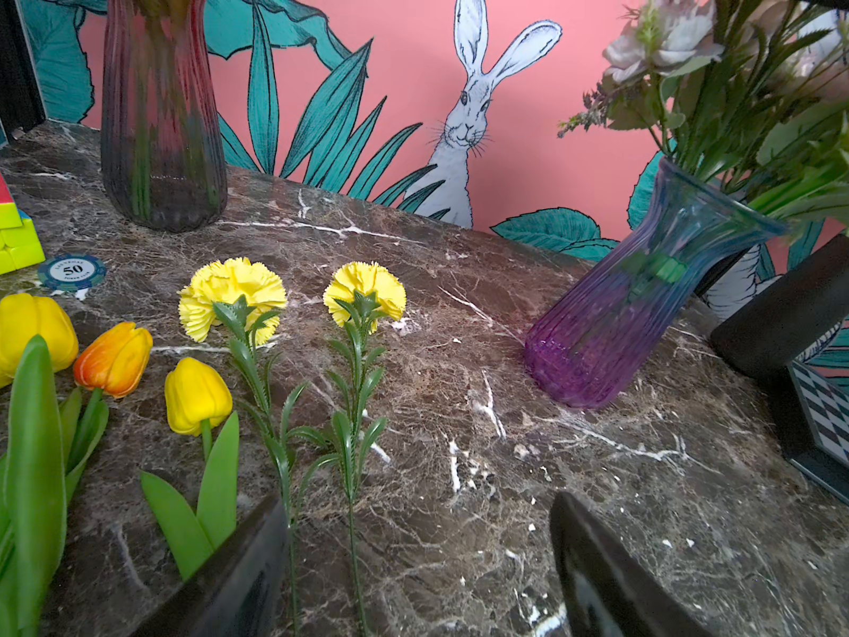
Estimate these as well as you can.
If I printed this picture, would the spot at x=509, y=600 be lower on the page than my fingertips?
Yes
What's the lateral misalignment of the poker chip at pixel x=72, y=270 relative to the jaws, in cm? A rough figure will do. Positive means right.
-27
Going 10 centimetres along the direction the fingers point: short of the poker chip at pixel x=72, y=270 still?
Yes
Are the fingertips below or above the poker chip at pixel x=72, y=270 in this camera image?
Below
